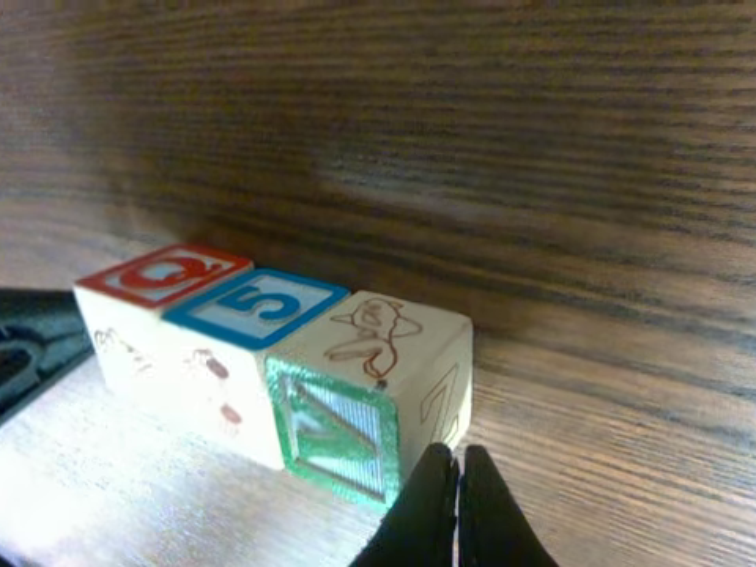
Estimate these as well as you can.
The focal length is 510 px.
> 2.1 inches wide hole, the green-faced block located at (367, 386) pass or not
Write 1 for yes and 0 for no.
1
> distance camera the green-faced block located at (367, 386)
3.4 inches.
